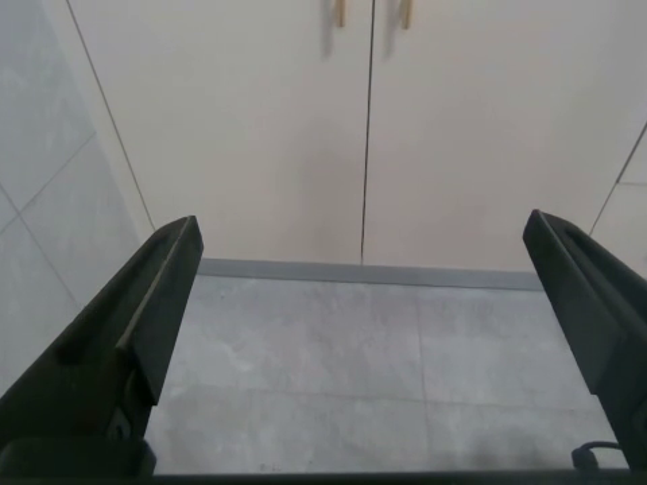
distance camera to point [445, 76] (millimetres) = 587
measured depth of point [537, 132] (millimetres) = 636
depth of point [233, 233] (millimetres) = 827
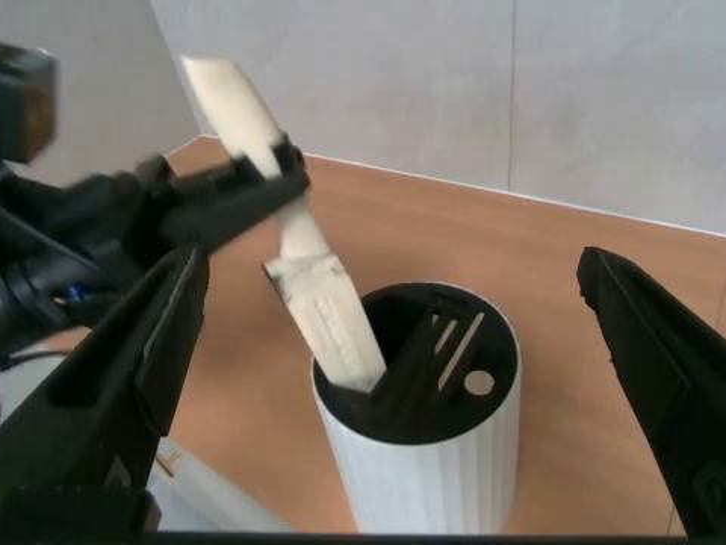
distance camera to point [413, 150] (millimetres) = 830
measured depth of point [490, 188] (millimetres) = 791
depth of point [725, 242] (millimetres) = 617
